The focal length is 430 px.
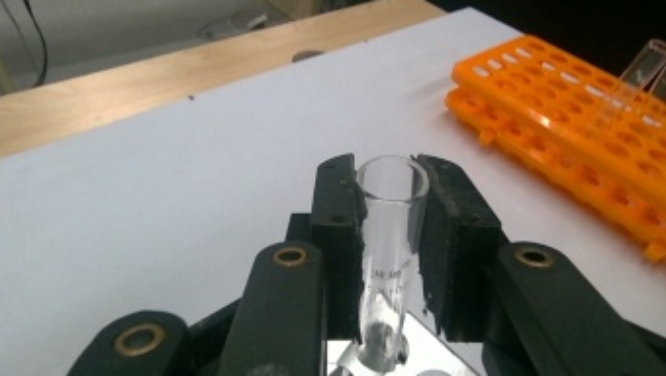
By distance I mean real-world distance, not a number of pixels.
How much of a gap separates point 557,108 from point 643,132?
6.4 centimetres

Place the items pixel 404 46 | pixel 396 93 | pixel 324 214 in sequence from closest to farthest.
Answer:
pixel 324 214, pixel 396 93, pixel 404 46

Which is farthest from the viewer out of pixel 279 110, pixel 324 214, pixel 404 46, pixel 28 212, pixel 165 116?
pixel 404 46

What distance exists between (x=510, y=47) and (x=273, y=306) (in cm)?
38.0

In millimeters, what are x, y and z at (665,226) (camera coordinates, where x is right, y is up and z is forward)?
(221, -25, 276)

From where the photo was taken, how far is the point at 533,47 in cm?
38.4

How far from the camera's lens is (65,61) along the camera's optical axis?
1477 millimetres

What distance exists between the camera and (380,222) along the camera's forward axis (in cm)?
9.1

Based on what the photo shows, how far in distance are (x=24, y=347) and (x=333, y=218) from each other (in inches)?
7.62

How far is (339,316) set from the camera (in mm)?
84

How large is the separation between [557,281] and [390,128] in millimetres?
287

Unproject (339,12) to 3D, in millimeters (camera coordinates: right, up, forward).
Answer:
(9, 222, 536)

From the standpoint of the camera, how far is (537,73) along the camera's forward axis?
0.350 meters

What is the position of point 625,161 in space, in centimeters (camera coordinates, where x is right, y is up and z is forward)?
(19.2, 1.7, 27.2)

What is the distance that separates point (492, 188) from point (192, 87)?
27.1 cm

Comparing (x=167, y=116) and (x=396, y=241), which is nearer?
(x=396, y=241)

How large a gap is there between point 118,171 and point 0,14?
1.299 m

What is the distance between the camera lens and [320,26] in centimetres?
50.2

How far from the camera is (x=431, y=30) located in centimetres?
48.4

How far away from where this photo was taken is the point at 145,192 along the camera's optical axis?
0.268 meters

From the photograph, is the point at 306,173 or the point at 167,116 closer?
the point at 306,173

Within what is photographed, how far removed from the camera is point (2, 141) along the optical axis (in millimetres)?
310
